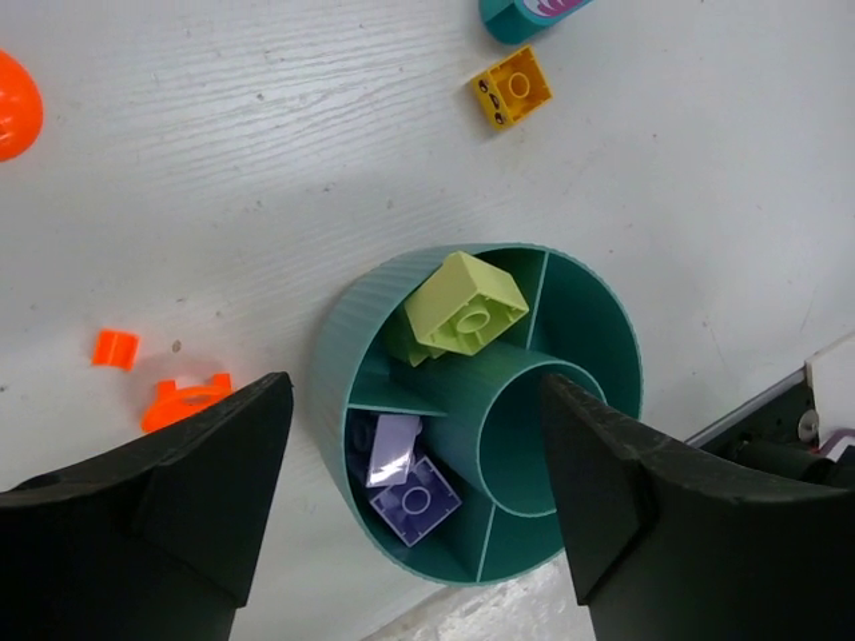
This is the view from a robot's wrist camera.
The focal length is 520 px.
<question>Were the photo printed and hung upside down on a wall, which of the lime green brick at x=470, y=301 or the rounded orange lego at x=22, y=112 would be seen nearer the ceiling?</question>
<answer>the lime green brick</answer>
<question>If the image were mirrored left-to-right, which side would the lime green brick at x=470, y=301 be on relative to the rounded orange lego at x=22, y=112, left or right?</question>
<answer>left</answer>
<question>After releasing the lime green brick at x=470, y=301, which way in the camera image should the wrist move to get to the rounded orange lego at x=22, y=112, right or left?</question>
<answer>left</answer>
